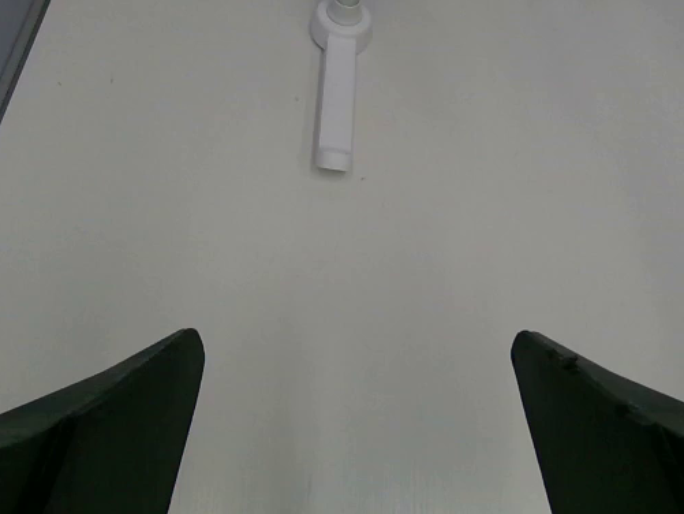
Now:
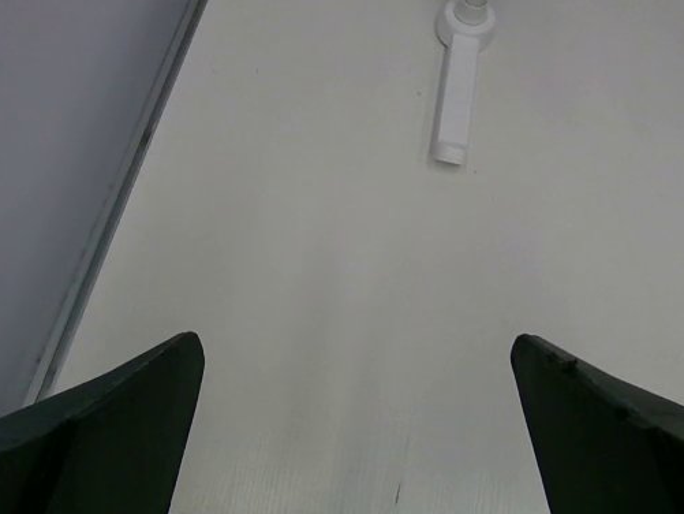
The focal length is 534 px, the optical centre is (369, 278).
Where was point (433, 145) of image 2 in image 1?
[315, 153]
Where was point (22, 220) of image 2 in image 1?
out of view
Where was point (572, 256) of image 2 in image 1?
[469, 259]
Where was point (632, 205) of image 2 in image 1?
[524, 202]
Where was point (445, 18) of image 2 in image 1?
[319, 19]
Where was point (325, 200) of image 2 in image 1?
[199, 219]
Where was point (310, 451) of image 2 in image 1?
[198, 509]
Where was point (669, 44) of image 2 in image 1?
[543, 42]
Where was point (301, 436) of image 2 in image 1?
[185, 493]
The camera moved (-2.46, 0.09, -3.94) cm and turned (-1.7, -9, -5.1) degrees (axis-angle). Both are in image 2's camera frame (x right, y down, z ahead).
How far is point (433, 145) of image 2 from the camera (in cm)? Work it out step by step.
In image 1: (315, 153)
Lens distortion: small
With the camera's turn undone = (315, 153) rotated by (1.7, 9, 5.1) degrees = (411, 136)
Disparity in x = 411 - 433 = -22 px
Pixels from centre = 411 - 369 = 42 px
Depth = (focal length * move right - pixels from centre * move ahead) / disparity = (534 * (-2.46) - 42 * (-3.94)) / (-22) = (-1313.64 - (-165.48)) / (-22) = -1148.16 / (-22) = 52.2 cm
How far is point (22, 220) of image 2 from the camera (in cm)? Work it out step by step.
In image 1: out of view, so can't triangulate
Depth ~ 41.3 cm
